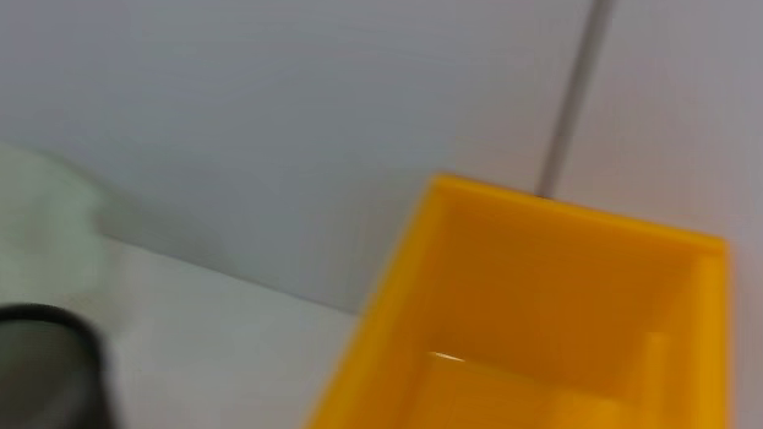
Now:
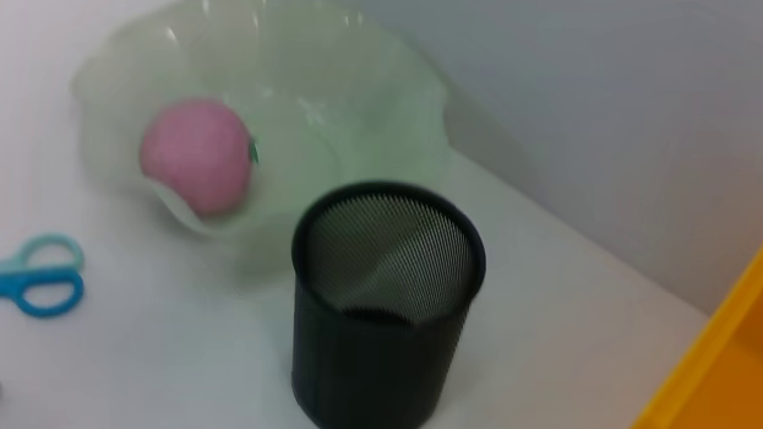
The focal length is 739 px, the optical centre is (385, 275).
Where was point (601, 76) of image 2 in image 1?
[240, 140]
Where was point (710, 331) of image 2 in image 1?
[359, 361]
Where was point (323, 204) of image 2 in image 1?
out of view
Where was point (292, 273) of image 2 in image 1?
out of view
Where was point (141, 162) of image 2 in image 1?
out of view
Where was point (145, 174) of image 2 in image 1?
out of view
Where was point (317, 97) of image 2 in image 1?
out of view
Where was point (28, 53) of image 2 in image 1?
out of view
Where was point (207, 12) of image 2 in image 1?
out of view
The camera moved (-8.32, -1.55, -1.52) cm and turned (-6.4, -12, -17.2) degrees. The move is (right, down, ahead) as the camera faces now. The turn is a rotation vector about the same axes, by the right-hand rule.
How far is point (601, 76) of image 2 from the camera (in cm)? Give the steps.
Match in image 1: (240, 140)
Lens distortion: small
With the camera's turn undone = (240, 140) rotated by (6.4, 12, 17.2) degrees = (452, 41)
Disparity in x = 452 - 601 = -149 px
Pixels from centre = 452 - 385 = 67 px
Depth = (focal length * move right - pixels from centre * move ahead) / disparity = (739 * (-8.32) - 67 * (-1.52)) / (-149) = (-6148.48 - (-101.84)) / (-149) = -6046.64 / (-149) = 40.6 cm
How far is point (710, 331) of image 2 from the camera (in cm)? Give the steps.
Match in image 1: (359, 361)
Lens distortion: small
With the camera's turn undone = (359, 361) rotated by (6.4, 12, 17.2) degrees = (500, 291)
Disparity in x = 500 - 710 = -210 px
Pixels from centre = 500 - 385 = 115 px
Depth = (focal length * move right - pixels from centre * move ahead) / disparity = (739 * (-8.32) - 115 * (-1.52)) / (-210) = (-6148.48 - (-174.8)) / (-210) = -5973.68 / (-210) = 28.4 cm
